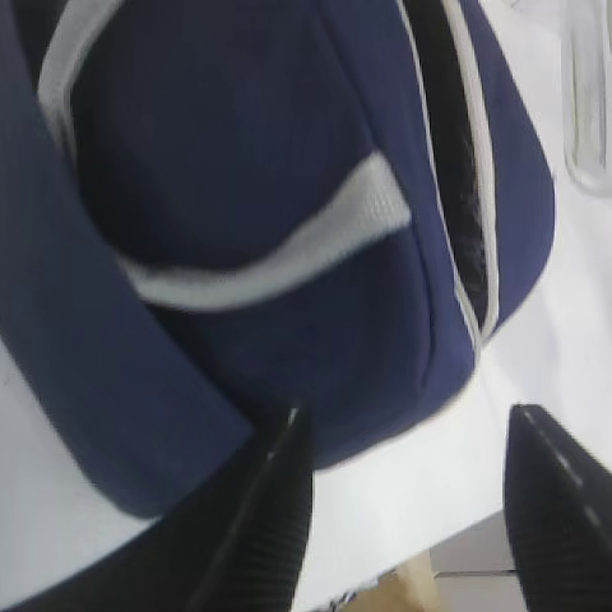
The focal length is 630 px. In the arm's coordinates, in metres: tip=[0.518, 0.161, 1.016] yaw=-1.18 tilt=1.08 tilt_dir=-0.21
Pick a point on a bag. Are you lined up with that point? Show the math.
Bag: at (247, 230)
Spot straight below the gripper: (2, 522)
Gap right in the picture ≈ -0.007 m (measured in the arm's xy plane; from this camera angle, the point appears right of the landing spot)
Gap up in the picture ≈ 0.069 m
Picture right, in the arm's axes = (cos(yaw), sin(yaw)) = (cos(-1.18), sin(-1.18)) = (0.381, -0.925)
Picture up, in the arm's axes = (-sin(yaw), cos(yaw)) = (0.925, 0.381)
Move = gap right × picture right + gap up × picture up = -0.007 × (0.381, -0.925) + 0.069 × (0.925, 0.381) = (0.061, 0.033) m
Target = tip + move = (0.518, 0.161) + (0.061, 0.033) = (0.579, 0.194) m
Length of the move = √(0.061² + 0.033²) = 0.069 m
Lined up (within 0.02 m)? 0.069 ≥ 0.02, so no
